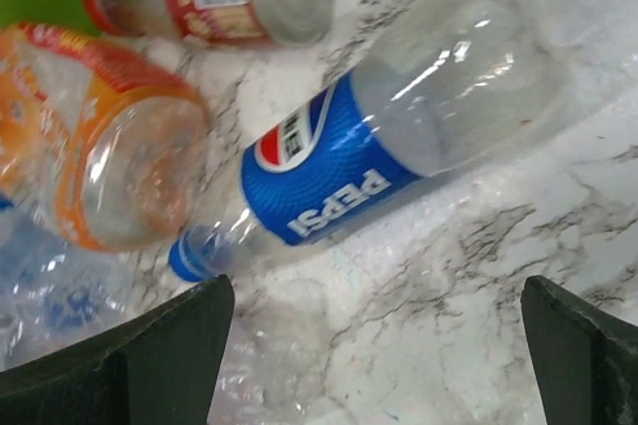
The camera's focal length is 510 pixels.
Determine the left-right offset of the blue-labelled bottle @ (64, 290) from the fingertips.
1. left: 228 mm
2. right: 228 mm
1
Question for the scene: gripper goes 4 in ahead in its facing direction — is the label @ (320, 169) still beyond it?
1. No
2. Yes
1
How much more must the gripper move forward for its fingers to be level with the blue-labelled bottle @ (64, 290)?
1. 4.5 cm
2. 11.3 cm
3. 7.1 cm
2
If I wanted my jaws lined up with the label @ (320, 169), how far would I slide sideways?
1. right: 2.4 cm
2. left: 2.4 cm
2
